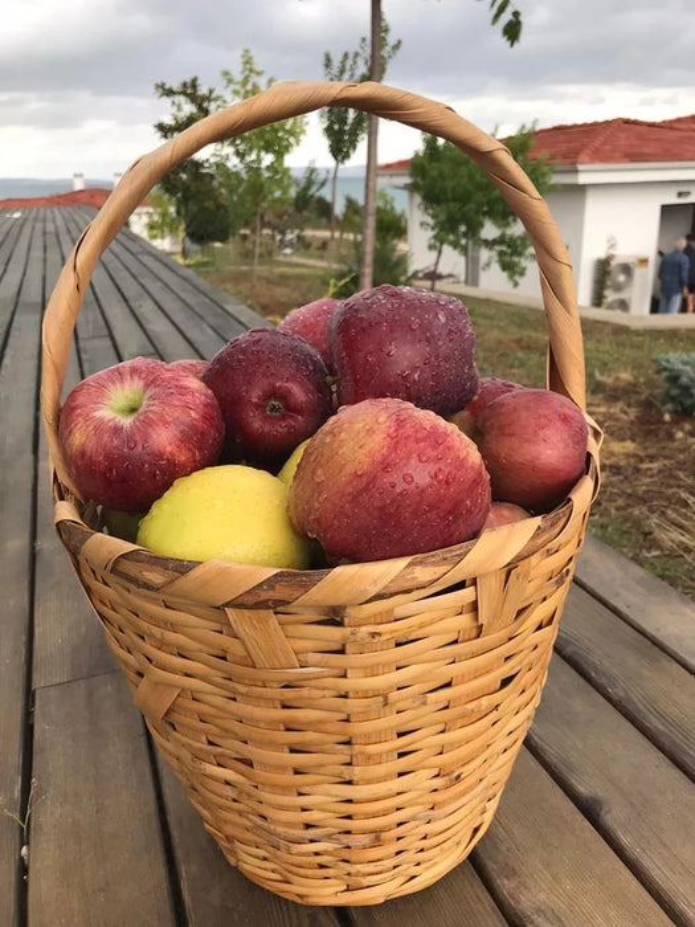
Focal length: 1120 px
What's the camera depth reading for the wicker basket located at (332, 653)?
1. 1459 mm
2. 427 mm
3. 789 mm
4. 231 mm
2. 427 mm
Estimate the true distance between the point at (385, 613) and the wicker basket located at (332, 653).
1. 14 mm
2. 112 mm
3. 56 mm
4. 28 mm
4. 28 mm
Please report the distance between the lens and the point at (258, 645).
1. 422 mm
2. 776 mm
3. 229 mm
1. 422 mm
Depth of the red apple located at (388, 484) from the viewer?
1. 253 mm
2. 449 mm
2. 449 mm
Find the distance between the point at (385, 613) and the camera.
1. 417 mm
2. 706 mm
1. 417 mm
How much is the distance from the point at (278, 795) to the red apple located at (388, 484)?
1. 224 mm
2. 141 mm
2. 141 mm
What's the camera's distance to the point at (105, 415)?
1. 513 mm
2. 363 mm
3. 1026 mm
4. 726 mm
1. 513 mm
